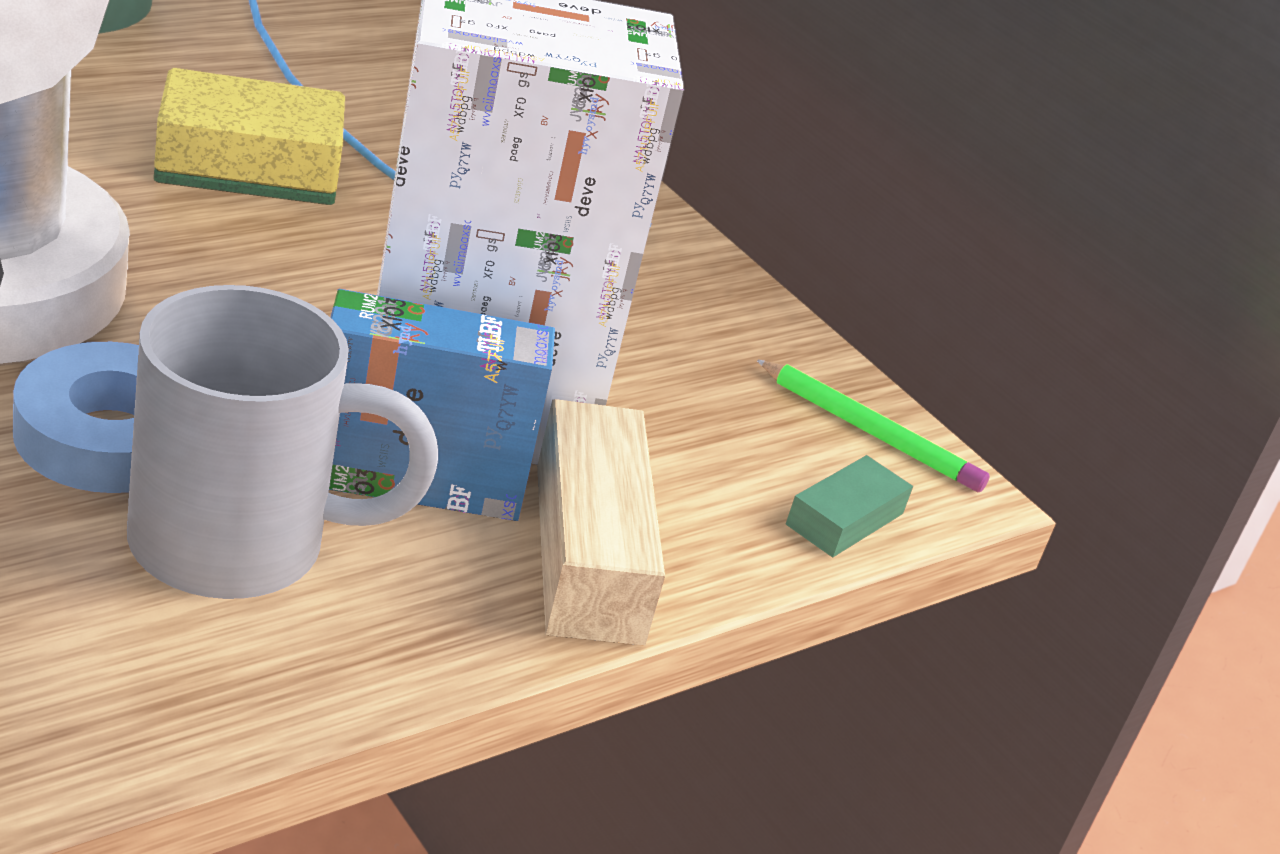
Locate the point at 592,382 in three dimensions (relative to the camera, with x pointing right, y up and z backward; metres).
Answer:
(-0.019, 0.018, -0.729)

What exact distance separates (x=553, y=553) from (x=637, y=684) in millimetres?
58

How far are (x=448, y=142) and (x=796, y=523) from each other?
213 millimetres

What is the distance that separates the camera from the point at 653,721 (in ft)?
4.337

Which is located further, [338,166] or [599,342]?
[338,166]

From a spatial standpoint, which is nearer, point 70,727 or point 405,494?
point 70,727

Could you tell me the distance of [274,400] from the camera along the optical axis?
605mm

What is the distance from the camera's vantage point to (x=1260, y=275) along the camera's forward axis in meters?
0.839

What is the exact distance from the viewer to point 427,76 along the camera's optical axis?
0.649 metres

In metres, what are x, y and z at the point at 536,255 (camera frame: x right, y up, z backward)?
(-0.039, 0.065, -0.694)

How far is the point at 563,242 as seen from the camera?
2.268 feet

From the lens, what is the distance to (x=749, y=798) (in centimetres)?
124.4

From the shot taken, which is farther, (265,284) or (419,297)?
(265,284)

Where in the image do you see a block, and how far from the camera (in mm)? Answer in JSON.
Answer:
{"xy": [849, 505], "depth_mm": 750}

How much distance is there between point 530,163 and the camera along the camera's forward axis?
0.671m

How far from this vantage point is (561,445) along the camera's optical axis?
0.706m

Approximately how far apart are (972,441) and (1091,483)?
3.27 inches

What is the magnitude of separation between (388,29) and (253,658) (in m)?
0.530
